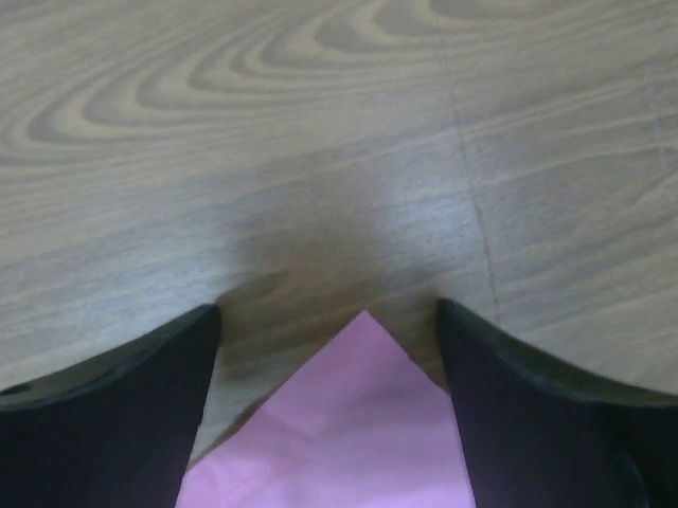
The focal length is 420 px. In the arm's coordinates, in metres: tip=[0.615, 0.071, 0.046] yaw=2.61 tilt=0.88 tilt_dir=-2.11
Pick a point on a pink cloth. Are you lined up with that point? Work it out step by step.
Pink cloth: at (358, 433)
Where the gripper would land if lowered straight down: (327, 309)
Offset right in the image ~ 0.011 m
Offset up in the image ~ -0.048 m
Image right, in the arm's axes = (cos(yaw), sin(yaw)) = (cos(2.61), sin(2.61)) = (-0.862, 0.507)
Image up, in the arm's axes = (-sin(yaw), cos(yaw)) = (-0.507, -0.862)
Move = offset right * image right + offset up * image up = 0.011 * (-0.862, 0.507) + (-0.048) * (-0.507, -0.862) = (0.015, 0.047) m
New position = tip + move = (0.615, 0.071) + (0.015, 0.047) = (0.630, 0.118) m
Length of the move = sqrt(0.015**2 + 0.047**2) = 0.049 m
Lined up (within 0.02 m)? 0.049 >= 0.02, so no
